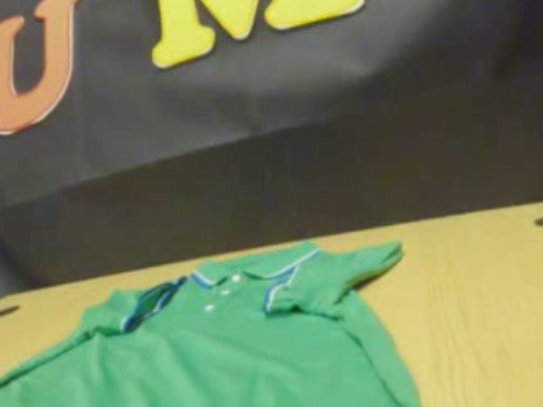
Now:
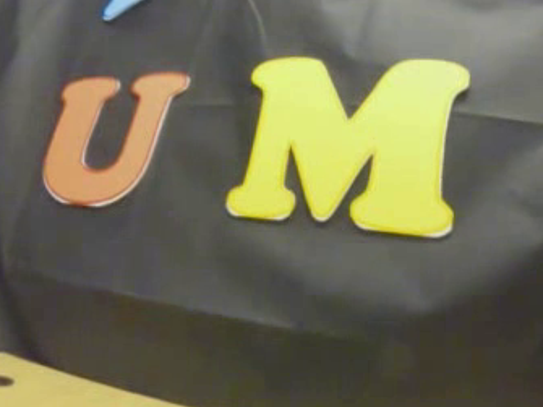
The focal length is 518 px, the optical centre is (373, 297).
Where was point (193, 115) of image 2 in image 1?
[98, 9]
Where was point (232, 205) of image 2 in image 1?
[159, 59]
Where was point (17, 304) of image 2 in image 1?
[2, 242]
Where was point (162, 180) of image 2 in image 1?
[90, 70]
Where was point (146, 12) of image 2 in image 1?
out of view
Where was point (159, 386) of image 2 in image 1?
[153, 250]
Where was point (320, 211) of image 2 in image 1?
[239, 31]
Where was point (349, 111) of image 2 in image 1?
out of view
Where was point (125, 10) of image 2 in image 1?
out of view
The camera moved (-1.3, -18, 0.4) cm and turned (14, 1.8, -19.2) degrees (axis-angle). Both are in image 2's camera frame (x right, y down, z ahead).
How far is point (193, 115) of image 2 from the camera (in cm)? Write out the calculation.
In image 1: (98, 9)
Lens distortion: too large to triangulate
Depth ≈ 80.6 cm
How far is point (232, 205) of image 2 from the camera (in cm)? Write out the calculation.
In image 1: (159, 59)
Lens distortion: too large to triangulate
Depth ≈ 77.1 cm
